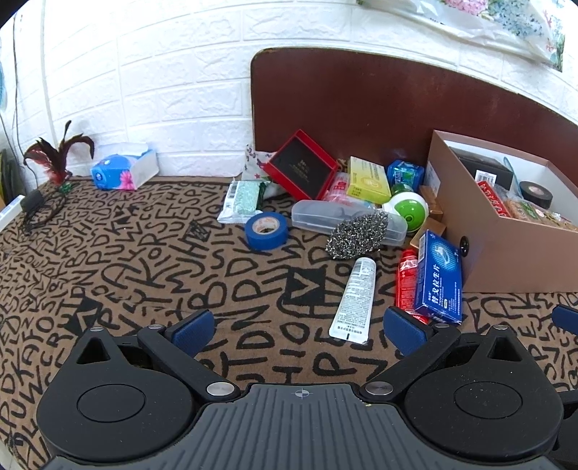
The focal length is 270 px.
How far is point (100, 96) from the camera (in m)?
0.44
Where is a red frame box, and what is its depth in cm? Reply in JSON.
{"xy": [302, 167], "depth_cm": 44.5}
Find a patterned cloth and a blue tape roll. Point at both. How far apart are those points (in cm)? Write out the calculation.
Patterned cloth: pixel (123, 261), depth ≈ 32.4 cm
Blue tape roll: pixel (266, 230), depth ≈ 35.7 cm
Difference across the image ≈ 21.0 cm
Depth difference = 35.7 - 32.4 = 3.3 cm
Straight-line distance = √(difference across the image² + depth difference²) = √(21.0² + 3.3²) = 21.3 cm
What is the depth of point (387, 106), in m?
0.41
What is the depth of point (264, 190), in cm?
41.5
